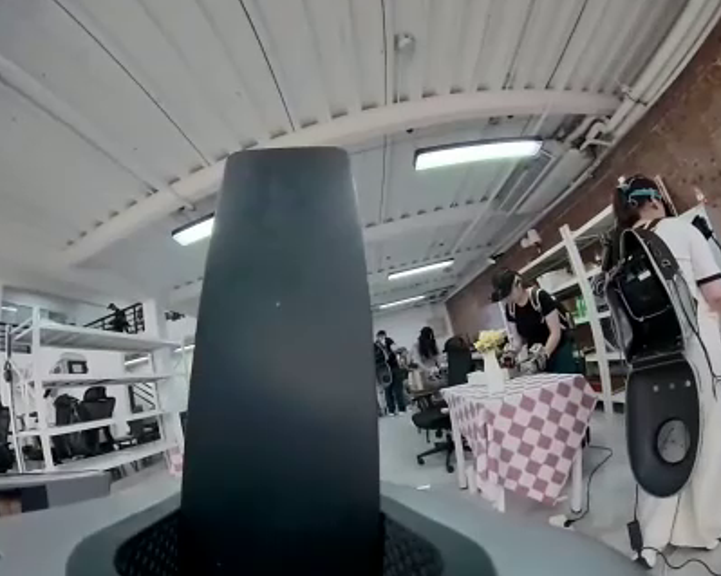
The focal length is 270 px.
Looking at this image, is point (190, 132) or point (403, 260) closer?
point (190, 132)

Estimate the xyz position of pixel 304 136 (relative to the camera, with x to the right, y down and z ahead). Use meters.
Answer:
(-0.367, -1.162, 1.998)

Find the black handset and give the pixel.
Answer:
(282,434)

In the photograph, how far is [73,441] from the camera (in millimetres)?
1544

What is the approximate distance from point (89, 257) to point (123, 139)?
1423 millimetres

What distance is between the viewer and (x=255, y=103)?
66.41 inches

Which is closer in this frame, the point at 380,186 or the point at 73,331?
the point at 73,331

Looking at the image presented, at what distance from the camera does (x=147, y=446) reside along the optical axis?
2.06 m

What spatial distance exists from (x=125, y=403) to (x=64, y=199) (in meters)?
4.21

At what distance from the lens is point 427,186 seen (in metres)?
3.40

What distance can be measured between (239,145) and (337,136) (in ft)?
2.46

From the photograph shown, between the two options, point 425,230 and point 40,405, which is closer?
point 40,405

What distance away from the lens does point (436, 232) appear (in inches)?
181.88

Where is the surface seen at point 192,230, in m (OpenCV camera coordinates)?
(-1.397, -0.559, 2.080)

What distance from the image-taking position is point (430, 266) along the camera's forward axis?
5170mm

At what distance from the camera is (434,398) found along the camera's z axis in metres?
2.82

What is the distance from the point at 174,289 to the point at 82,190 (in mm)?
2523

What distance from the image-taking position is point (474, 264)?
5.61m
